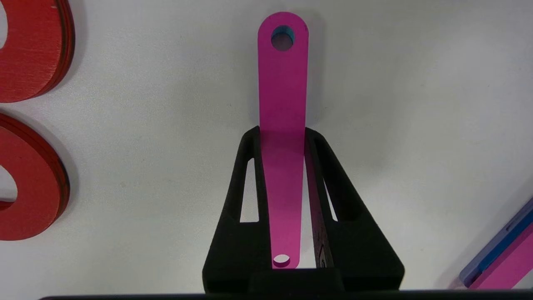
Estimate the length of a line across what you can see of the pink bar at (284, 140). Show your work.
Physical size ≈ 1.8 cm
Endpoints: (261, 140), (304, 140)
Size in pixels = 304 - 261 = 43 px
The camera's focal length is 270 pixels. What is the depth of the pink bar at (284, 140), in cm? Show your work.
Depth = focal length · physical size / size in pixels = 270 · 1.8 / 43 = 11.3 cm
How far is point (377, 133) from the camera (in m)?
0.13
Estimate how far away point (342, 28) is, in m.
0.11
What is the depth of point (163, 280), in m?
0.17
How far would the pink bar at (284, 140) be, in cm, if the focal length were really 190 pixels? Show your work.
Depth = focal length · physical size / size in pixels = 190 · 1.8 / 43 = 8.0 cm
